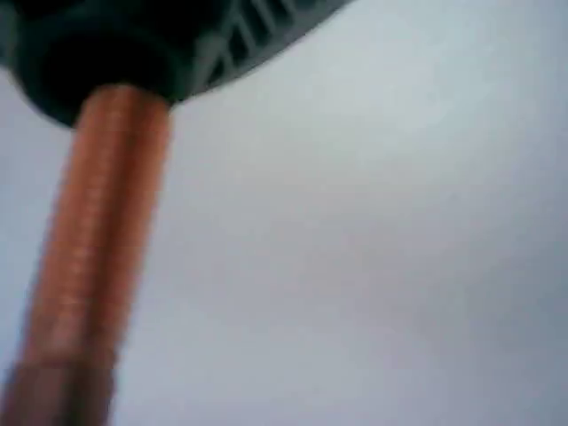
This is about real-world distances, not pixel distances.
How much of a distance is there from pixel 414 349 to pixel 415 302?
0.03 meters

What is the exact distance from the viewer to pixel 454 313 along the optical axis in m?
0.21

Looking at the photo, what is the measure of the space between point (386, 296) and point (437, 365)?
41 millimetres

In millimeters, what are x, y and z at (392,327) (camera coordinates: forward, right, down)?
(206, 51, 58)

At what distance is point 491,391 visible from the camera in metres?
0.18

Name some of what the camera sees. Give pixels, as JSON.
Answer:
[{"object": "black sleeve", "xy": [90, 53]}]

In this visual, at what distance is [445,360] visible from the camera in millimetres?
193

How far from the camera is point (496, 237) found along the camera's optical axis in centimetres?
23.4

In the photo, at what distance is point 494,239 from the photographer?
0.23 m

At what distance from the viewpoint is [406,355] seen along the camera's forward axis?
19.6cm

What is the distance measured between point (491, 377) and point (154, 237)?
0.659ft

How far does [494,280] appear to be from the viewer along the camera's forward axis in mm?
218

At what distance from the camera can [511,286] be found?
21.5 centimetres

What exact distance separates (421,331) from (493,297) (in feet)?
0.15

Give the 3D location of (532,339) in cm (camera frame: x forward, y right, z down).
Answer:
(19.7, 11.7, 6.2)
